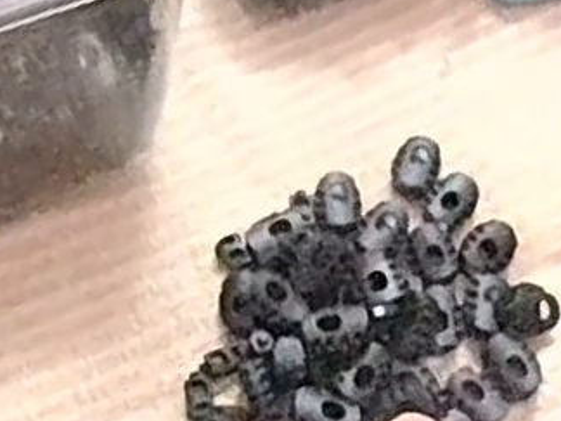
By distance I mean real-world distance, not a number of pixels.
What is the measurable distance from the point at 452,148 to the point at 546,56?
58 mm

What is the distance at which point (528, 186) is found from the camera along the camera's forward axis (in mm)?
407

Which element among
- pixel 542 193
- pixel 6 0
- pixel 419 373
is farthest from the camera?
pixel 542 193

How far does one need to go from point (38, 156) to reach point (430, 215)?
0.456 feet

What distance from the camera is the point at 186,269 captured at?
393 mm

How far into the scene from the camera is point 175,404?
0.370 m

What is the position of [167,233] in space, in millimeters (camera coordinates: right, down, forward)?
(-41, 8, 398)

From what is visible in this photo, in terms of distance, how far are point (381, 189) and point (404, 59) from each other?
0.203 feet

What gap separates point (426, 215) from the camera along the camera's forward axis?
0.397 m

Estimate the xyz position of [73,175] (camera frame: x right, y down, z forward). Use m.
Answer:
(-0.072, -0.012, 0.384)

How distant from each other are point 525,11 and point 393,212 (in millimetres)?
110

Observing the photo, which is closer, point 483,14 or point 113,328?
point 113,328

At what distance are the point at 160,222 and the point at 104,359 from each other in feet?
0.180

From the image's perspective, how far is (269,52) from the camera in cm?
43.3

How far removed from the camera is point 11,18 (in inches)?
10.48

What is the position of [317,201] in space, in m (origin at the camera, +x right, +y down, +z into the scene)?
(0.013, -0.003, 0.398)

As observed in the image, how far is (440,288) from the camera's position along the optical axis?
0.383 m

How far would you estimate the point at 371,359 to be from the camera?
363mm

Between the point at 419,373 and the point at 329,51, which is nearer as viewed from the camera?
the point at 419,373

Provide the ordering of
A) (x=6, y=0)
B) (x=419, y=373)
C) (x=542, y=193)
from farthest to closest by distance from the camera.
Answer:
(x=542, y=193) > (x=419, y=373) > (x=6, y=0)

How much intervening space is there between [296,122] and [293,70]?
2.4cm

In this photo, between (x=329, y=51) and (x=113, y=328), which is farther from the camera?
(x=329, y=51)

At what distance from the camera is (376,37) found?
440 mm
